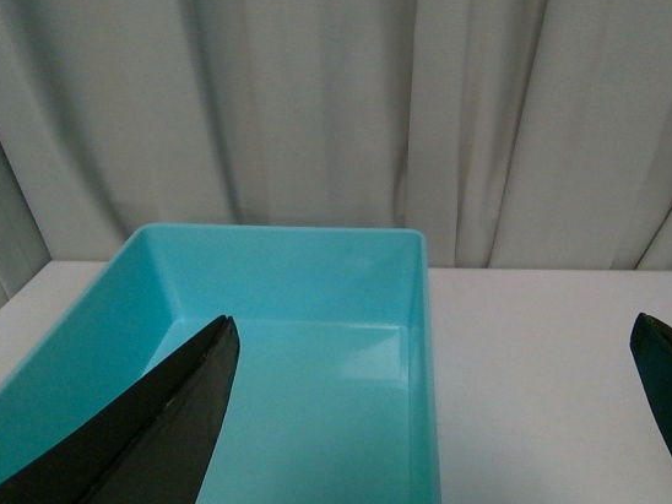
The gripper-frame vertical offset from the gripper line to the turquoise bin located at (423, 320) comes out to 14.5 cm down.
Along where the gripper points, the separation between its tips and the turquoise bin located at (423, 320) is 16.1 cm.
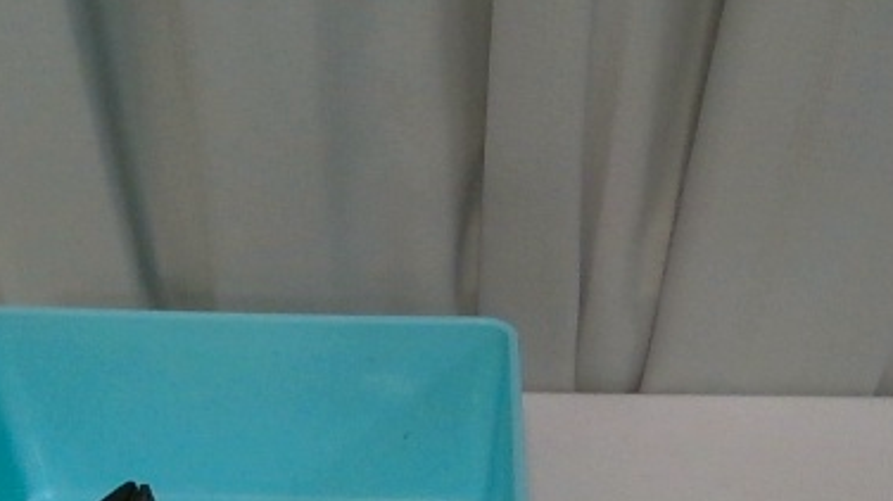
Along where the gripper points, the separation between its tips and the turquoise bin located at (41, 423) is 27.7 cm.
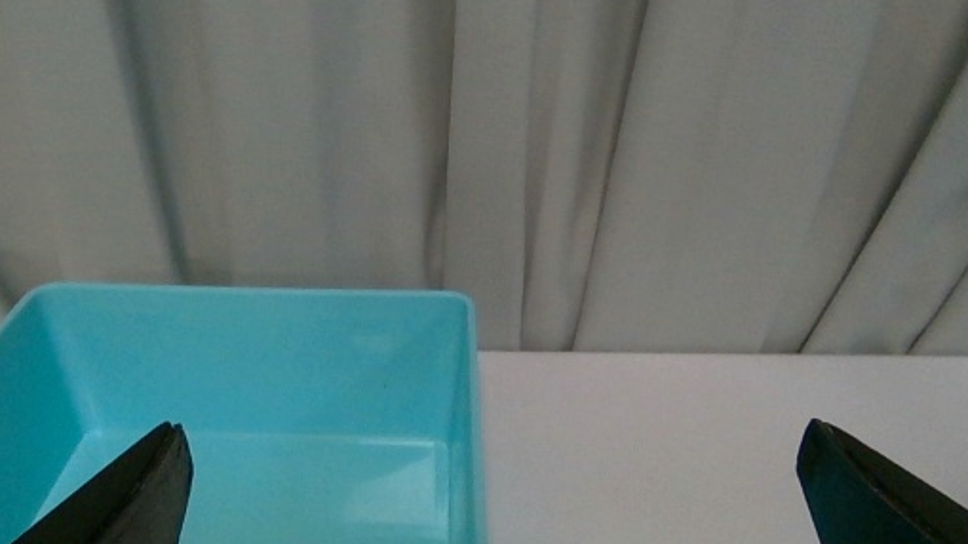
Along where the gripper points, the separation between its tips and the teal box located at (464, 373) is 22.3 cm.
